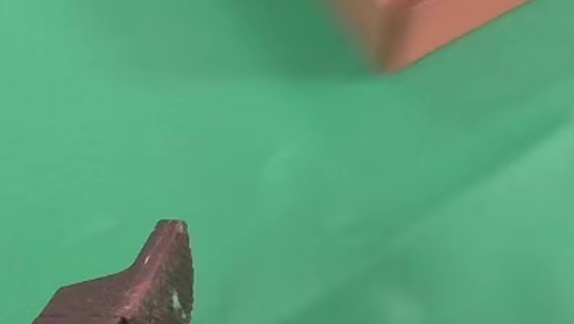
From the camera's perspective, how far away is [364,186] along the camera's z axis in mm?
296

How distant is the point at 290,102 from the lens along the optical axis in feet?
1.03

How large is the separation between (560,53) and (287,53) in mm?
129

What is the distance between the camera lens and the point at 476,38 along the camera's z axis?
324mm

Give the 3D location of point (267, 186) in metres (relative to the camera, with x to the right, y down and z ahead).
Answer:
(-0.007, 0.011, 0.297)

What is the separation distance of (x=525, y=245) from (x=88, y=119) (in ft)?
0.64

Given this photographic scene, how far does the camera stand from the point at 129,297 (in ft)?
0.42

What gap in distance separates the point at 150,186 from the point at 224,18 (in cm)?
8.8

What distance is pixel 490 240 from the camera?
28.4 centimetres

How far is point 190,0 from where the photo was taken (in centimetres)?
33.5

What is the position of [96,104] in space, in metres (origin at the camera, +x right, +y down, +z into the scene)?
(-0.082, -0.025, 0.315)

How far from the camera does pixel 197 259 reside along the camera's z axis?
0.28m

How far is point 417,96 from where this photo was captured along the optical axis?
31.2 centimetres

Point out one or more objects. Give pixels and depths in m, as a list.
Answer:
- box [444, 11]: 0.294 m

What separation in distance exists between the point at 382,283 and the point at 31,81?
177mm
